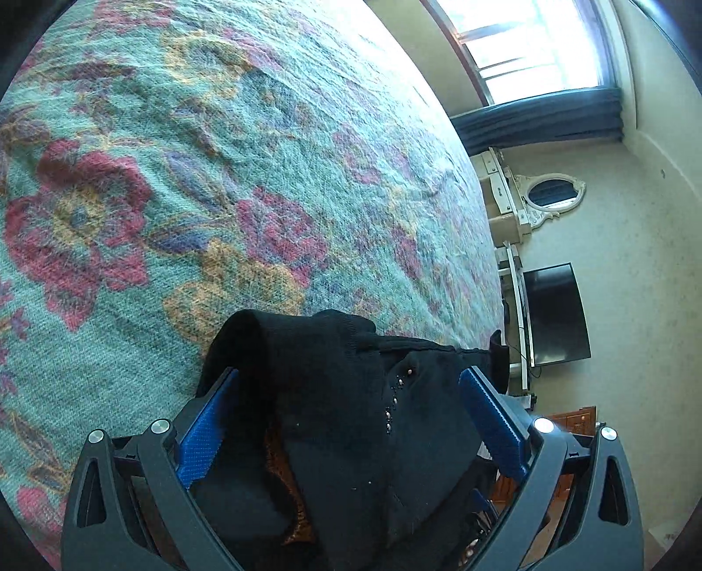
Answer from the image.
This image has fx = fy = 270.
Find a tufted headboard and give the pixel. tufted headboard not visible
What distance separates the bedspread @ <175, 175> from the camera, in millimetres? Roughly is fine. approximately 100 millimeters
For the spot at pixel <294, 106> and the spot at pixel <563, 364>, which is farther from the camera? the spot at pixel <563, 364>
How much distance separates the camera from the TV, in millimetres? Roughly is fine. approximately 1667 millimeters
Camera-wise, the spot at pixel <448, 328> or the spot at pixel <410, 383>, which is closer? the spot at pixel <410, 383>
